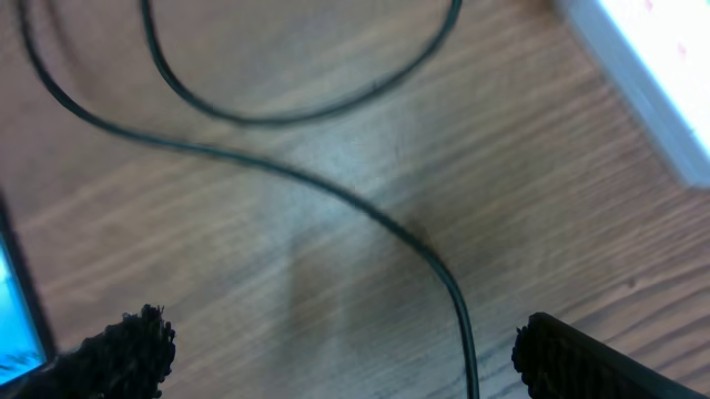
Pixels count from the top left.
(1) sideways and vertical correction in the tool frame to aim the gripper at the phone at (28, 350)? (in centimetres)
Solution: Left by 16.7 cm, down by 7.8 cm.
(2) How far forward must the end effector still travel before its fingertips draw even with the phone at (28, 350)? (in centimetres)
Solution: About 6.2 cm.
